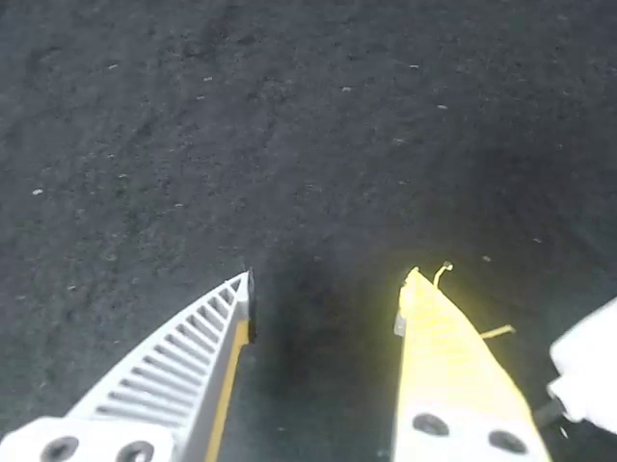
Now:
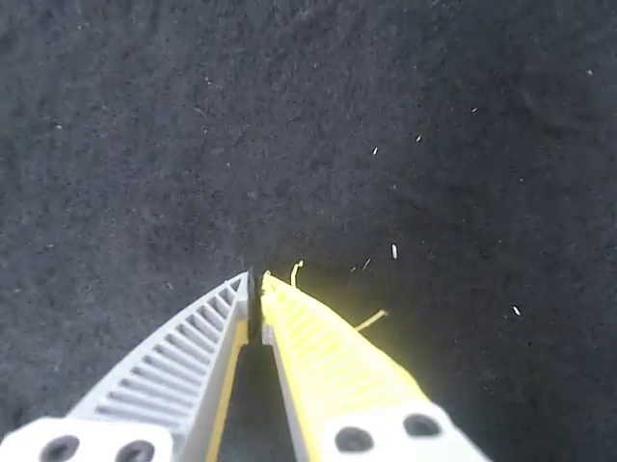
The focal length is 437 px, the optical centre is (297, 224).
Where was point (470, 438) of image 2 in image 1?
out of view
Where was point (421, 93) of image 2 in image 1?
[491, 218]
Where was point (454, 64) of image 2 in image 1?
[522, 195]
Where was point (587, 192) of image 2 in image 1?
out of view
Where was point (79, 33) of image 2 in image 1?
[208, 130]
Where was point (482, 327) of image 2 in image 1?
hidden
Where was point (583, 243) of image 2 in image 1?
out of view
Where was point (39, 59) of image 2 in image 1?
[171, 146]
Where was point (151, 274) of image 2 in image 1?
hidden
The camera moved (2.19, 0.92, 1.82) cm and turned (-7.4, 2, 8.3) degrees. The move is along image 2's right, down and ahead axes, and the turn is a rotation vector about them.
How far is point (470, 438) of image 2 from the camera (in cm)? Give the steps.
In image 1: out of view, so can't triangulate
Depth ~ 13.4 cm
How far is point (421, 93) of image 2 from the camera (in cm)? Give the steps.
In image 1: (491, 218)
Lens distortion: small
Without the rotation = (491, 218) rotated by (7.4, -2, -8.3) degrees = (469, 135)
Shift in x = 469 - 421 = 48 px
Pixels from centre = 469 - 297 = 172 px
Depth = (focal length * move right - pixels from centre * move ahead) / shift = (437 * 2.19 - 172 * 1.82) / 48 = (957.03 - 313.04) / 48 = 643.99 / 48 = 13.4 cm
